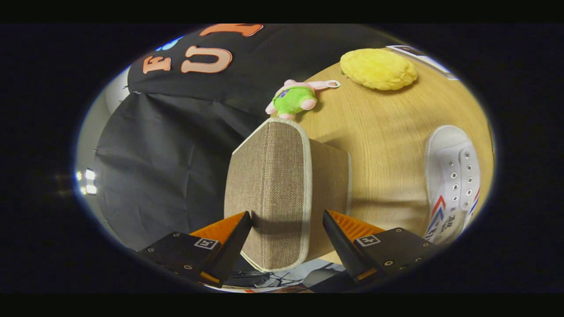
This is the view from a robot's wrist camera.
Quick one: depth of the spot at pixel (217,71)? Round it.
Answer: Somewhere near 23 inches.
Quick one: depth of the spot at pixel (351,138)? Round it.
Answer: Somewhere near 12 inches.
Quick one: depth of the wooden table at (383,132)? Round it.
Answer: Somewhere near 10 inches.
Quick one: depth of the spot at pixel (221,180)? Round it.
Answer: Somewhere near 38 inches.
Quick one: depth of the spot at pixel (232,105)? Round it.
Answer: Somewhere near 38 inches.
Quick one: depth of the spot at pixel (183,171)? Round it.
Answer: Somewhere near 31 inches.
